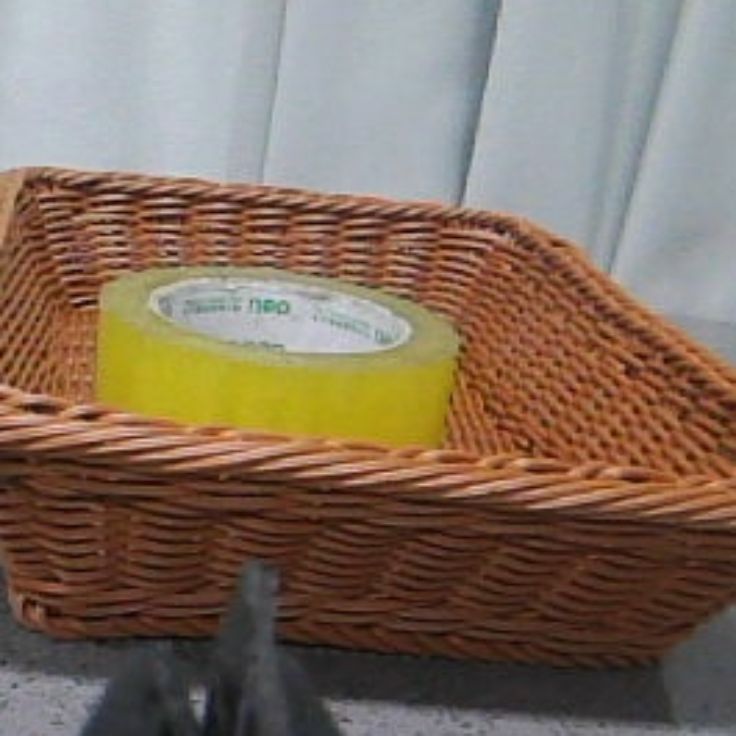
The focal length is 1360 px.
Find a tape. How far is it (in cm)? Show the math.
Pixel: (320, 381)
Opposite edges: (99, 333), (453, 370)
Apparent size = √((453 - 99)² + (370 - 333)²) = 356 px
True size ≈ 10.4 cm
Distance from the camera = focal length · true size / apparent size = 1360 · 10.4 / 356 = 39.7 cm
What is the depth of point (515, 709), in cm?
33.9
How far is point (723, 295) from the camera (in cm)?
81.5
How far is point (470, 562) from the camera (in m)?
0.320
